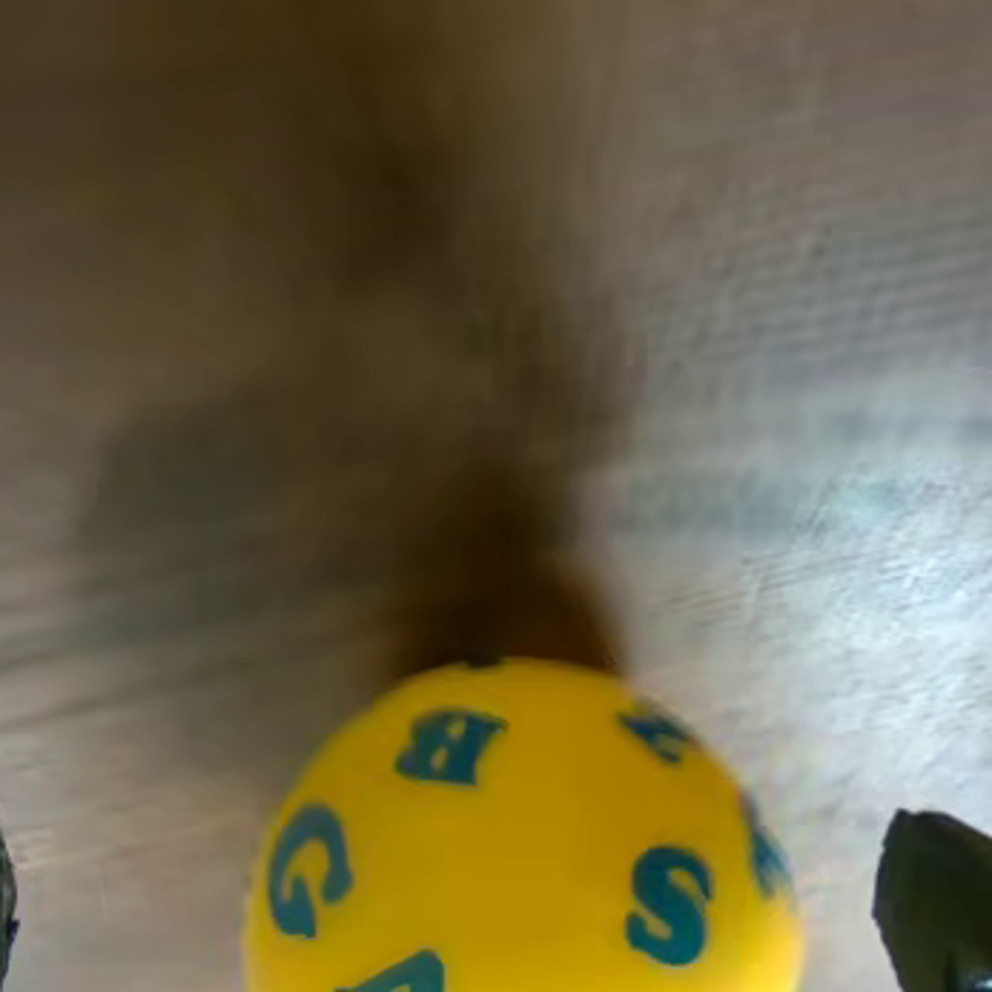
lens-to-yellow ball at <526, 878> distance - 3.5in
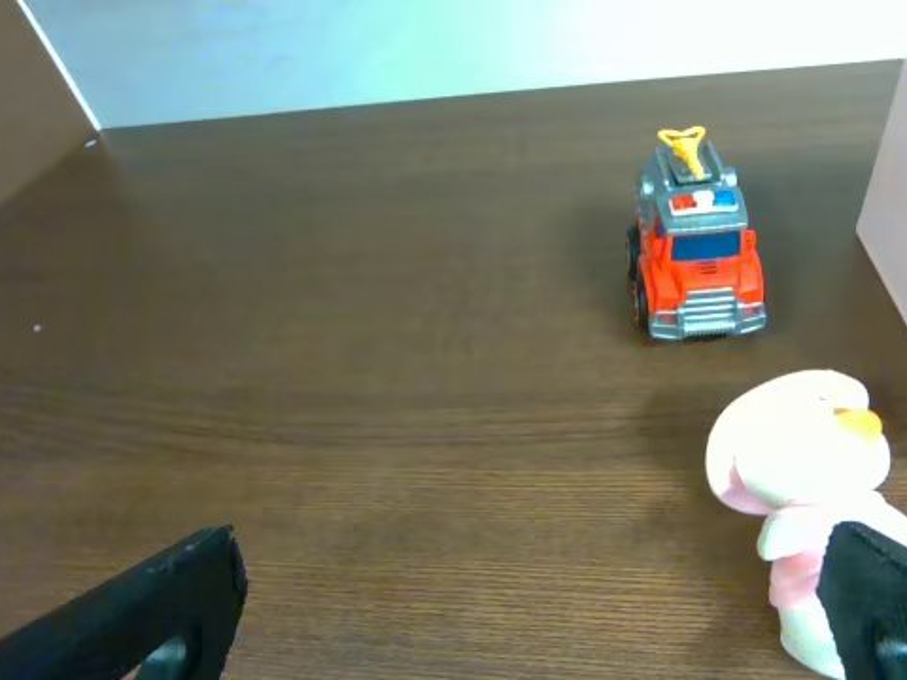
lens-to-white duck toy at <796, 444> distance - 8.5in
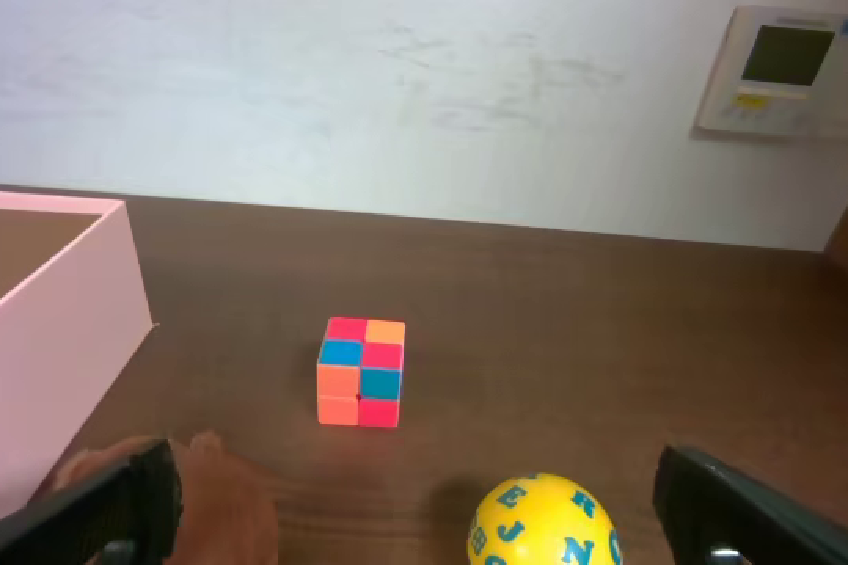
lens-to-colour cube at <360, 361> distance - 12.1in
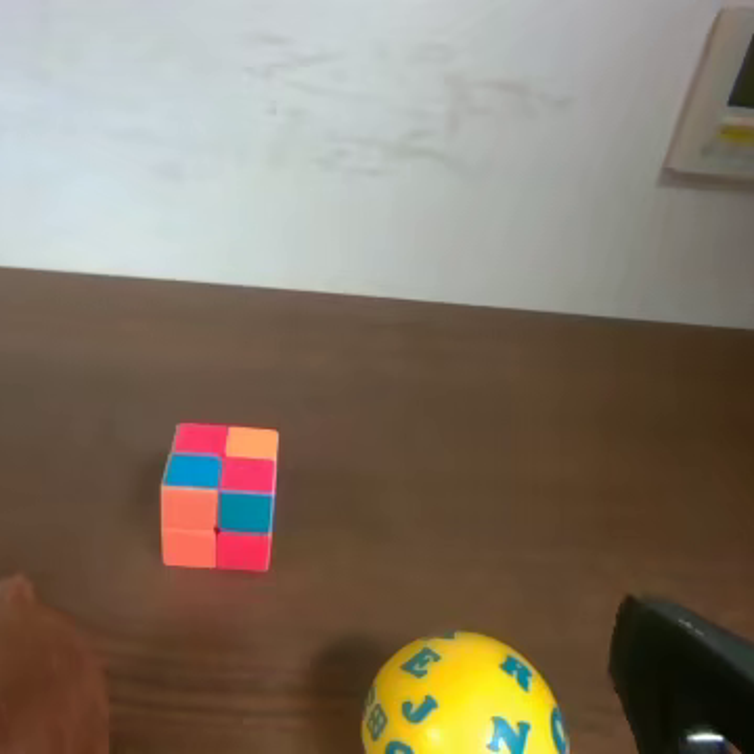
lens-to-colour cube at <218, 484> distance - 12.0in
